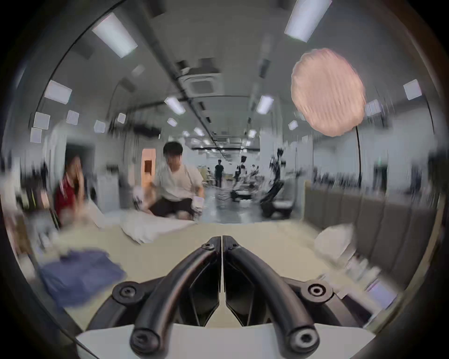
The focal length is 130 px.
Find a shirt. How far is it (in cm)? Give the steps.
Position in the image: (178, 185)
Edge pixels: (177, 170), (178, 201)
Span in the image = sqrt((178 - 177)^2 + (201 - 170)^2) = 31 px
Physical span: about 35.7 cm
Depth = focal length * physical span / span in the image = 130 * 35.7 / 31 = 149.7 cm
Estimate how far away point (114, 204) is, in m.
2.205
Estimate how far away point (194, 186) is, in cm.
154.9
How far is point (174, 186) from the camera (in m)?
1.487
